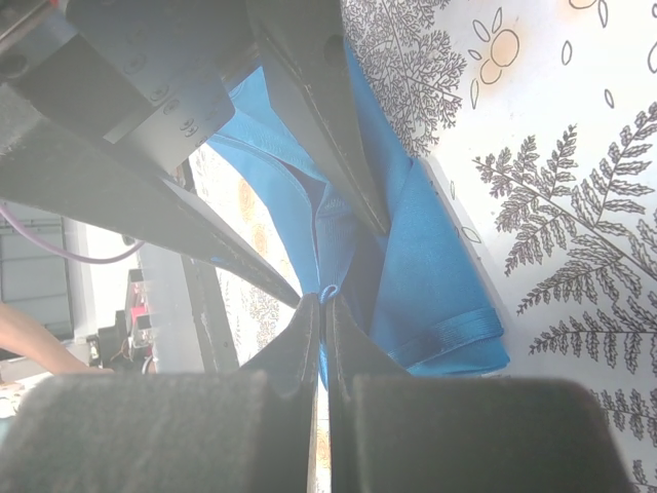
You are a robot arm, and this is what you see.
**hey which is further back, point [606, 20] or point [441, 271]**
point [441, 271]

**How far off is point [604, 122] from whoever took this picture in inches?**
4.1 inches

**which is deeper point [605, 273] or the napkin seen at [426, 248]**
the napkin seen at [426, 248]

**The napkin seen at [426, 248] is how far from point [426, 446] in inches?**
4.6 inches

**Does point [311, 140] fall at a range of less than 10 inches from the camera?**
yes

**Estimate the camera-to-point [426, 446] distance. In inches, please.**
1.2 inches

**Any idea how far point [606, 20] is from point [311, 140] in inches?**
3.5 inches

